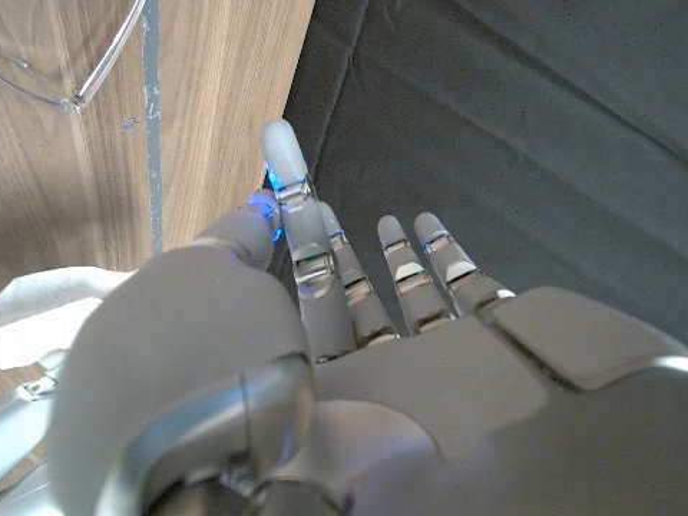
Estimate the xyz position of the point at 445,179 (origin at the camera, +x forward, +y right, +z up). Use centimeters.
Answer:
(51.5, 16.1, 11.4)

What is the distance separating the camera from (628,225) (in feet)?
1.409

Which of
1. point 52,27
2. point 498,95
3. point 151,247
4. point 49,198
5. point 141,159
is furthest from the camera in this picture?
point 151,247

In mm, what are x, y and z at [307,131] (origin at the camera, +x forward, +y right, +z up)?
(591, -68, 214)

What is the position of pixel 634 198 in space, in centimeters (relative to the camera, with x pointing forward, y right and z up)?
(41.2, 36.7, 6.9)

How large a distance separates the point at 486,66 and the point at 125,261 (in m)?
0.556

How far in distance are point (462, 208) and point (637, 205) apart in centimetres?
21.2

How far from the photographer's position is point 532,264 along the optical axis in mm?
516

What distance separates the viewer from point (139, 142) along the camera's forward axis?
36.1cm

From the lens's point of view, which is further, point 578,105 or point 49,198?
point 578,105

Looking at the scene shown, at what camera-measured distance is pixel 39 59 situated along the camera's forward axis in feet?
0.789

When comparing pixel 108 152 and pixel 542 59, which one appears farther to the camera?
pixel 542 59

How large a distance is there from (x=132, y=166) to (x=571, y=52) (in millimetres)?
520

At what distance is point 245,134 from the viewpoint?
52.5cm

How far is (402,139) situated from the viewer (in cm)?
51.6

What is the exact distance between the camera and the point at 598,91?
1.244ft

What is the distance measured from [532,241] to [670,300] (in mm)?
185

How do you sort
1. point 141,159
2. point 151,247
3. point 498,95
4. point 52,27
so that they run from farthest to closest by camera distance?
1. point 151,247
2. point 498,95
3. point 141,159
4. point 52,27

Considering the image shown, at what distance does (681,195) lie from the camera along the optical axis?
389mm

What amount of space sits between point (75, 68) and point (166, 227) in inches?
10.22

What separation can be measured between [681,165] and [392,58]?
1.214 feet

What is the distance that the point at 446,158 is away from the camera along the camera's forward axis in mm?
497

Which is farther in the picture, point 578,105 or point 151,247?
point 151,247
